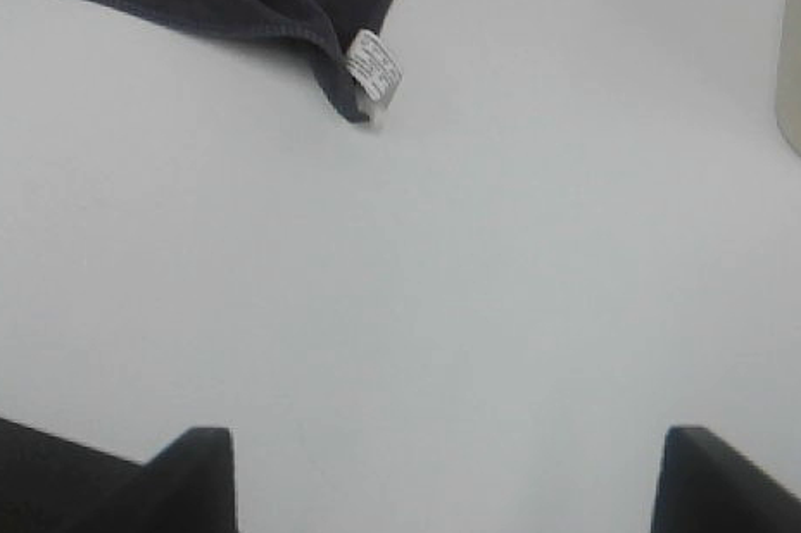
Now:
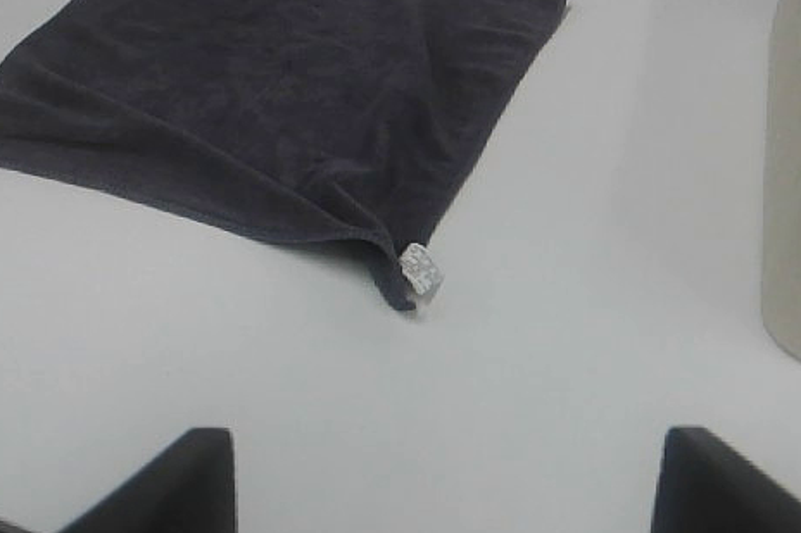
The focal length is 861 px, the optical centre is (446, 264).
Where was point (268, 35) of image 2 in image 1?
out of view
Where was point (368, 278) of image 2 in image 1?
[311, 77]
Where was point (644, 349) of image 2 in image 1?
[638, 158]
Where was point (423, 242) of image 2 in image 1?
[376, 27]
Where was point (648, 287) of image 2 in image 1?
[646, 77]
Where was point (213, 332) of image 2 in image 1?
[128, 153]
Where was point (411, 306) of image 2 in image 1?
[364, 116]
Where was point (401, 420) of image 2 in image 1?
[357, 256]
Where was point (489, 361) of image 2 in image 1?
[457, 180]
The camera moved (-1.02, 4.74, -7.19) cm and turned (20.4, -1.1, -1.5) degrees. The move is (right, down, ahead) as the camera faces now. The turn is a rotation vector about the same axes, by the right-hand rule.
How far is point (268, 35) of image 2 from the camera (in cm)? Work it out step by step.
In image 1: out of view, so can't triangulate
Depth by eye ~ 60.2 cm
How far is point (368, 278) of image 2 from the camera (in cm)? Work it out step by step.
In image 1: (311, 77)
Lens distortion: small
Without the rotation = (311, 77) rotated by (-20.4, 1.1, 1.5) degrees = (331, 384)
Shift in y = 384 - 278 = 106 px
Pixels from centre = 384 - 264 = 120 px
Depth = (focal length * move down - pixels from centre * move ahead) / shift = (861 * 4.74 - 120 * (-7.19)) / 106 = (4081.14 - (-862.8)) / 106 = 4943.94 / 106 = 46.6 cm
